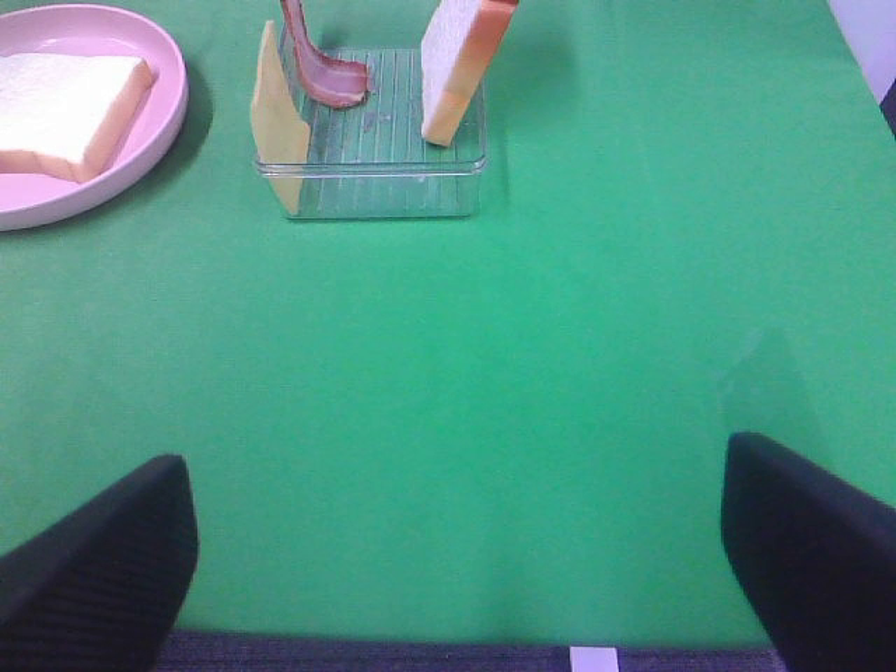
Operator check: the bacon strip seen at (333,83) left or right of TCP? Going by the photo, left.
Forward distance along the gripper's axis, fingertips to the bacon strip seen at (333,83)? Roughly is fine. 43 cm.
